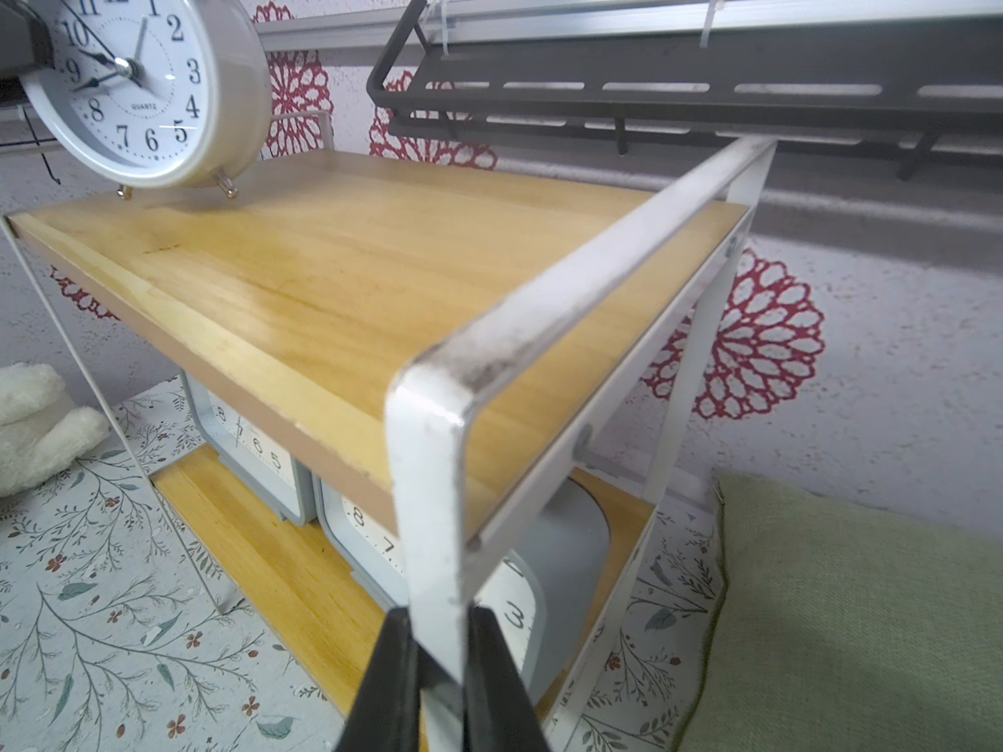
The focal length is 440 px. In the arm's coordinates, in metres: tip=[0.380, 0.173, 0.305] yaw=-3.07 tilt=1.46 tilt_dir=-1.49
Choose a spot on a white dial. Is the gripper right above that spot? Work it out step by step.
White dial: pixel (154, 102)
Going straight down, the gripper lands at: (443, 635)
Offset right in the picture: about -0.114 m
Offset up in the picture: about 0.151 m
Picture right, in the arm's axes = (cos(yaw), sin(yaw)) = (cos(-3.07), sin(-3.07)) = (-0.997, -0.072)
Picture up, in the arm's axes = (-sin(yaw), cos(yaw)) = (0.072, -0.997)
Move = offset right * picture right + offset up * picture up = -0.114 * (-0.997, -0.072) + 0.151 * (0.072, -0.997) = (0.125, -0.142) m
Goal = tip + move = (0.380, 0.173) + (0.125, -0.142) = (0.505, 0.031) m
Length of the move = sqrt(0.125^2 + (-0.142)^2) = 0.189 m
Lined up (within 0.02 m)? 0.189 >= 0.02, so no
